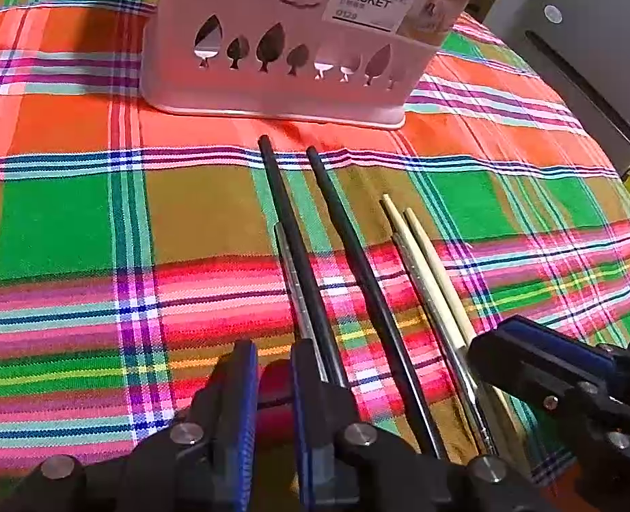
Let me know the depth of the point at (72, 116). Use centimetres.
15.0 cm

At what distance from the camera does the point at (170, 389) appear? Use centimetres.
11.3 cm

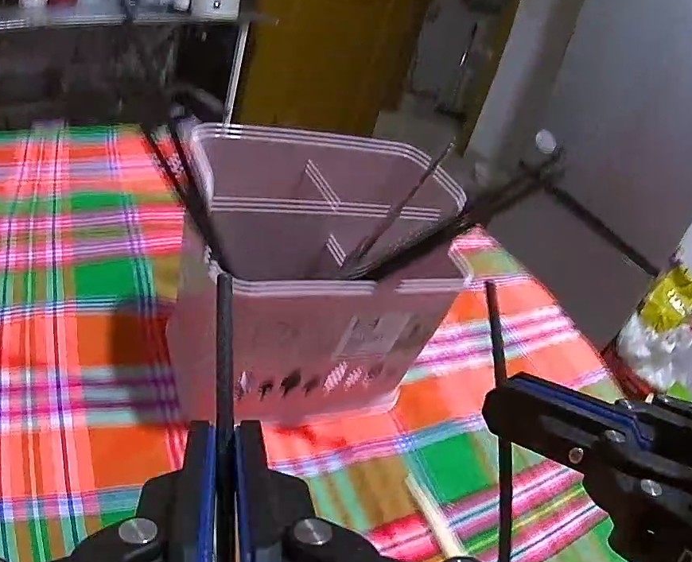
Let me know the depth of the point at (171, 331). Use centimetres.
29.4 cm

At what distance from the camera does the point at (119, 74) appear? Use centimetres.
141.8 cm

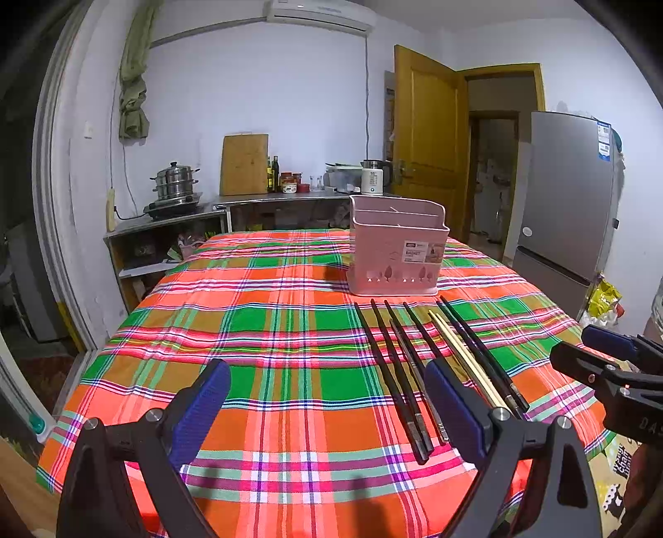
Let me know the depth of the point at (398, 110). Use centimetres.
141.7 cm

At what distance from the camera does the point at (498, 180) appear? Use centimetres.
309.5 cm

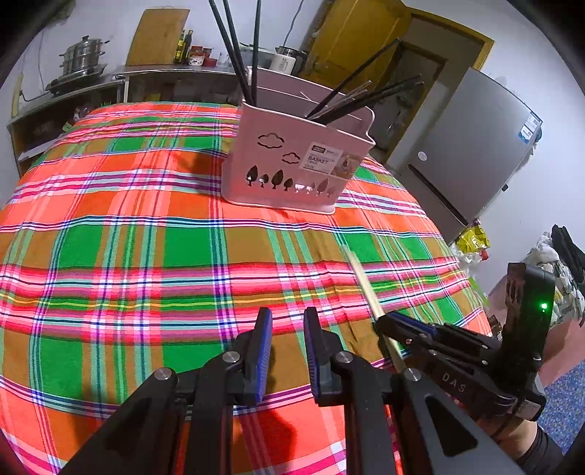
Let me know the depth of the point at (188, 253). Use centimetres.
17.7 cm

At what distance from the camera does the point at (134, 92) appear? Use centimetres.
83.9 cm

